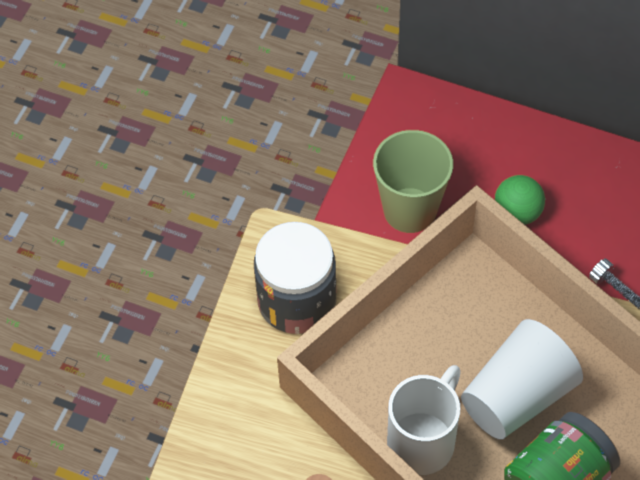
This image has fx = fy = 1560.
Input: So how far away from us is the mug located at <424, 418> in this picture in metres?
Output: 1.65
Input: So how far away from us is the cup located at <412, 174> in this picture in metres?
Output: 1.78
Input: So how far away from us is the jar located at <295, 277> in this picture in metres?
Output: 1.63
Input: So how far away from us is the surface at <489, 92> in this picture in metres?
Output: 1.98
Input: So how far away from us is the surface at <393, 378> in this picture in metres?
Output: 1.68
